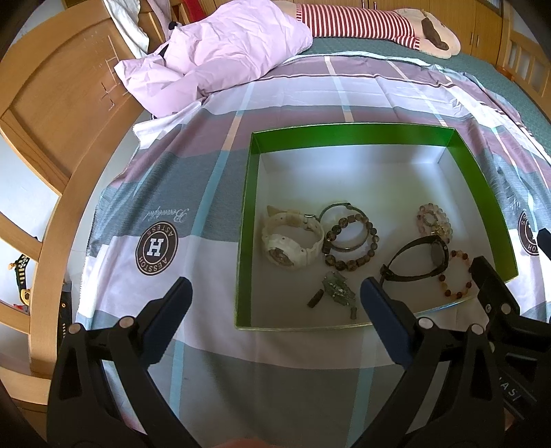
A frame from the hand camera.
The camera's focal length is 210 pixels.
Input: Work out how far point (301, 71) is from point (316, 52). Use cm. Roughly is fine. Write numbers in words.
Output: seventeen centimetres
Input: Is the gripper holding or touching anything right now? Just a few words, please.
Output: No, nothing visible
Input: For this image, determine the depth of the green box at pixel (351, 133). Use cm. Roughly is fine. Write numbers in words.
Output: twenty-two centimetres
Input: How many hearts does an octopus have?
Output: An octopus has three hearts.
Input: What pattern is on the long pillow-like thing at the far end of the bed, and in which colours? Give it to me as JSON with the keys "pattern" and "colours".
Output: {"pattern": "stripes", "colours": ["red", "white"]}
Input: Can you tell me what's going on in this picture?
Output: Black robotic grippers are positioned over a bed, where an open box with a green rim holds a watch, beaded bracelets and other small accessories.
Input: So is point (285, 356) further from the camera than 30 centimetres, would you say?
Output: no
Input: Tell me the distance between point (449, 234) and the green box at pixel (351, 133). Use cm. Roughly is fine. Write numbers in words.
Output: eighteen centimetres
